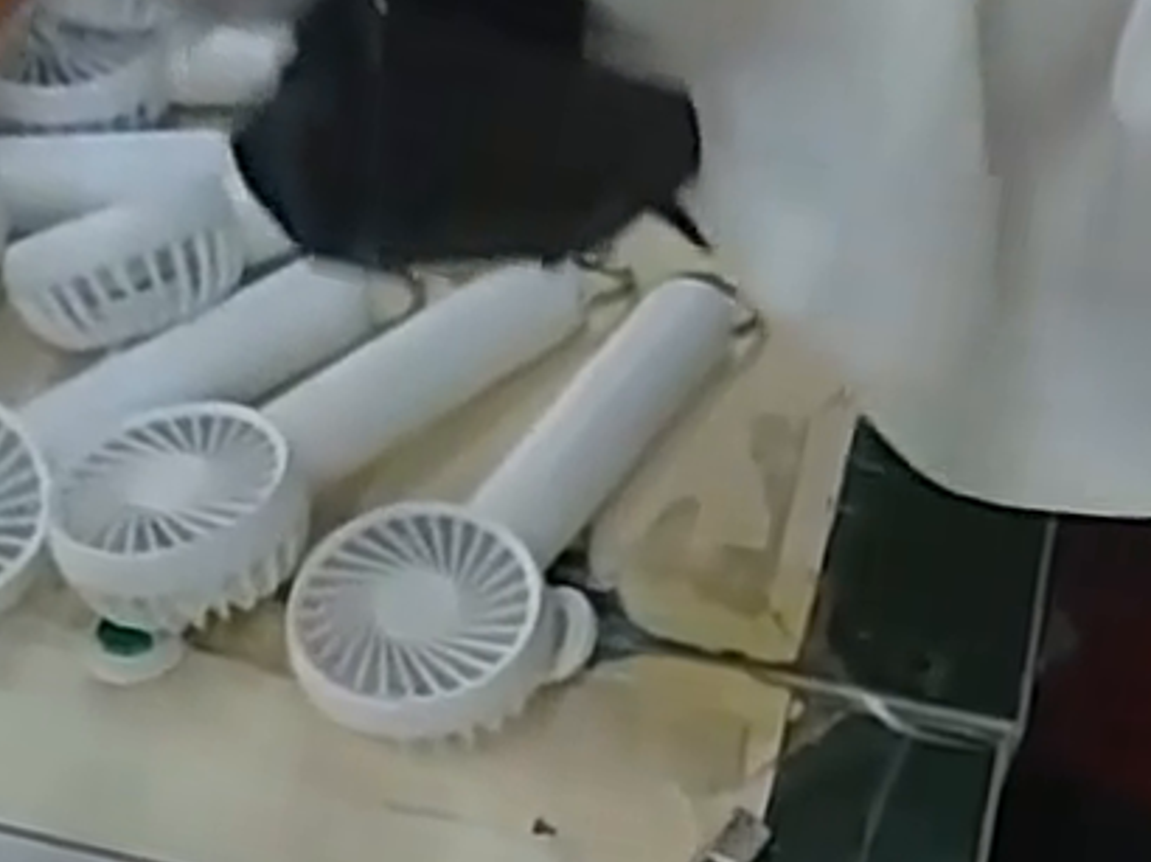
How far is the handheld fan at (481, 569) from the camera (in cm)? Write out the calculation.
Edges: (293, 676), (742, 337)
True size ≈ 13.5 cm
Size in the image = √((742 - 293)² + (676 - 337)²) = 563 px
Focal length ≈ 1960 px
Distance from the camera = focal length · true size / size in the image = 1960 · 13.5 / 563 = 47.0 cm
